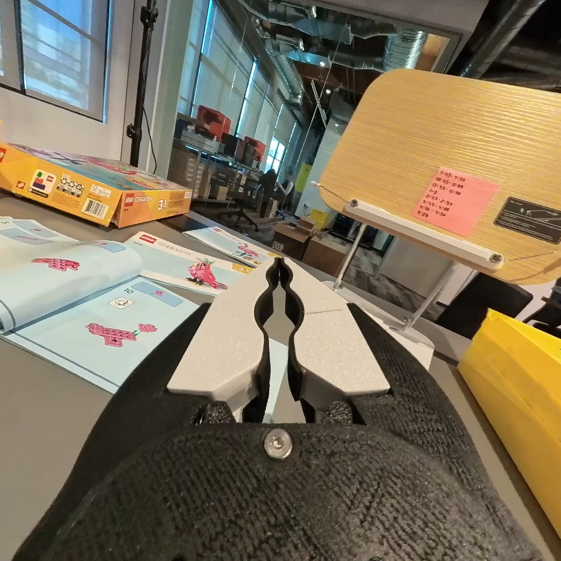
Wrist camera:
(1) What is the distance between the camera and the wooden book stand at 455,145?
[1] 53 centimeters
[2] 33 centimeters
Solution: 2
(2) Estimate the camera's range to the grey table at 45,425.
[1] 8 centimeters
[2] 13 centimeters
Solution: 2
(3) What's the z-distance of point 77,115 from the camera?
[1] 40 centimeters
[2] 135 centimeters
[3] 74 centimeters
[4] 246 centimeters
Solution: 4
